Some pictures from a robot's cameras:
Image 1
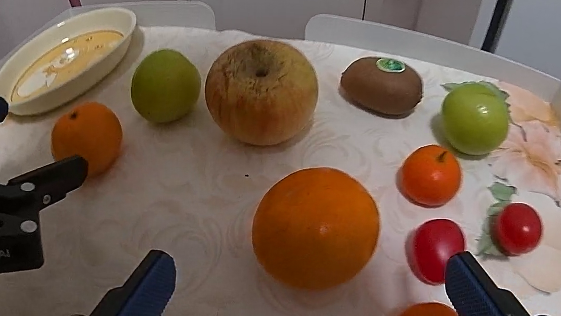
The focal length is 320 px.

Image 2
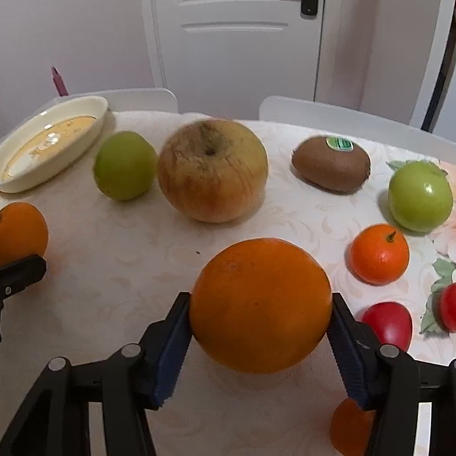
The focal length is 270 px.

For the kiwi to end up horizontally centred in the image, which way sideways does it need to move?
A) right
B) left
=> B)
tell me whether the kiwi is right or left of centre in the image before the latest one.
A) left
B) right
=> B)
